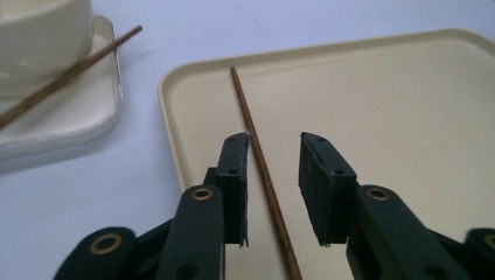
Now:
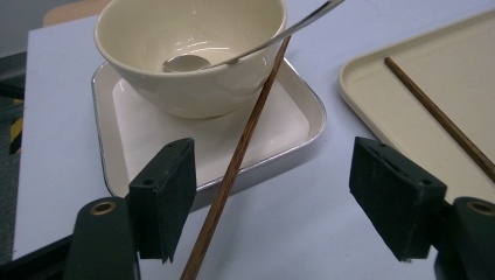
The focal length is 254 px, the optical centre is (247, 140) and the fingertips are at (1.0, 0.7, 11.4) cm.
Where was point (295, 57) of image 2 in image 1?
[144, 57]
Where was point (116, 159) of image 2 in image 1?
out of view
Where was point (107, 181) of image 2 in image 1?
out of view
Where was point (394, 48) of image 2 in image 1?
[242, 59]
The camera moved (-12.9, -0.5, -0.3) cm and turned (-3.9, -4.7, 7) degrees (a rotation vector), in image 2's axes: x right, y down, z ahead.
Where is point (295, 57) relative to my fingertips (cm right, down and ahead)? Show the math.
Same point in image 1: (144, 57)
Lens distortion: small
Without the rotation = (144, 57) rotated by (3.9, 4.7, -7) degrees = (155, 52)
Shift in x = 155 - 295 = -140 px
Pixels from centre = 155 - 247 = -92 px
Depth = (focal length * move right - pixels from centre * move ahead) / shift = (254 * (-12.9) - (-92) * (-0.3)) / (-140) = (-3276.6 - 27.6) / (-140) = -3304.2 / (-140) = 23.6 cm
Right of the camera = (x - centre x) * depth / focal length = (295 - 247) * 23.6 / 254 = 4.5 cm
Down from the camera = (y - centre y) * depth / focal length = (57 - 140) * 23.6 / 254 = -7.7 cm
Offset = (right, down, depth) - fingertips = (4.5, -7.7, 23.6) - (1.0, 0.7, 11.4) = (3.5, -8.4, 12.2) cm
Would closing now pinch that exact spot? no
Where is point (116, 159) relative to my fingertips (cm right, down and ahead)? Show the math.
Same point in image 1: out of view, so can't triangulate
Depth by eye: about 17.1 cm
Right of the camera = (x - centre x) * depth / focal length = (116 - 247) * 17.1 / 254 = -8.8 cm
Down from the camera = (y - centre y) * depth / focal length = (159 - 140) * 17.1 / 254 = 1.3 cm
Offset = (right, down, depth) - fingertips = (-8.8, 1.3, 17.1) - (1.0, 0.7, 11.4) = (-9.8, 0.6, 5.7) cm
Would closing now pinch that exact spot? no
